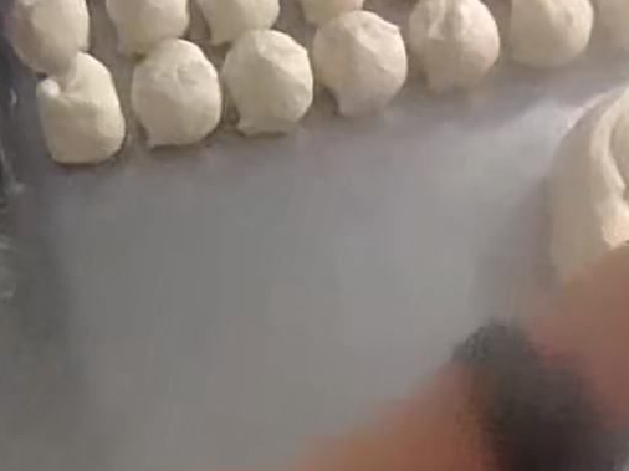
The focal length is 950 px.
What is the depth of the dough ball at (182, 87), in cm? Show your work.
Edge pixels: (177, 39), (177, 148)
True span: about 5.9 cm
Span in the image = 148 - 39 = 109 px
Depth = focal length * true span / span in the image = 950 * 5.9 / 109 = 51.4 cm
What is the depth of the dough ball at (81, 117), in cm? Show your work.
Edge pixels: (81, 53), (81, 167)
True span: about 6.1 cm
Span in the image = 167 - 53 = 114 px
Depth = focal length * true span / span in the image = 950 * 6.1 / 114 = 50.8 cm
